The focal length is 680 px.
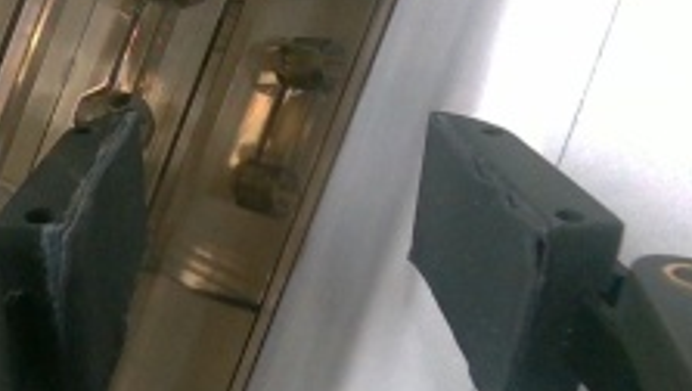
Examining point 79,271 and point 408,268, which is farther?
point 408,268

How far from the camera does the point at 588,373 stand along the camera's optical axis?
7.1 centimetres

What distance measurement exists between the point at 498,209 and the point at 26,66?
70 mm

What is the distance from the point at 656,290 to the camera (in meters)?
0.07

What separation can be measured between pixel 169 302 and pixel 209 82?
0.137 feet

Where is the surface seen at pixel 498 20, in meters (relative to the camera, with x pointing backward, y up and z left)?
(-0.127, 0.031, -0.026)

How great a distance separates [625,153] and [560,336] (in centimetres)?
4.1

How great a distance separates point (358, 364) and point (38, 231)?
7.2cm

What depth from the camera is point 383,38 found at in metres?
0.14

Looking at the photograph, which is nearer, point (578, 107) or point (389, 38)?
point (578, 107)

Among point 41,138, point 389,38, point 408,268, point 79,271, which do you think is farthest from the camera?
point 389,38

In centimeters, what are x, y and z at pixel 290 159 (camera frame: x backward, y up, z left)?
(-13.5, 0.7, 1.2)

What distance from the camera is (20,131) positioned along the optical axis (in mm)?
97

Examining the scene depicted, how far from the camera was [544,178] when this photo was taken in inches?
3.20

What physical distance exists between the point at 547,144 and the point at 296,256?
5.4 cm

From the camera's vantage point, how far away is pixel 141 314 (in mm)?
120

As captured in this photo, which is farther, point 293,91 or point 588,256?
point 293,91

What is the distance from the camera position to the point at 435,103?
0.425 ft

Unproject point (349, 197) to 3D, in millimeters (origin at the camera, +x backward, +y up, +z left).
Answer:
(-137, 0, 0)

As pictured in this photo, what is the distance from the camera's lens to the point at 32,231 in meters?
0.07

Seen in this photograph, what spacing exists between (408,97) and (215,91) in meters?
0.04

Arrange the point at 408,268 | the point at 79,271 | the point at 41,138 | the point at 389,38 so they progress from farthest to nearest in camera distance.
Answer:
the point at 389,38
the point at 408,268
the point at 41,138
the point at 79,271

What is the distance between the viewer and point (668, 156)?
10.1cm
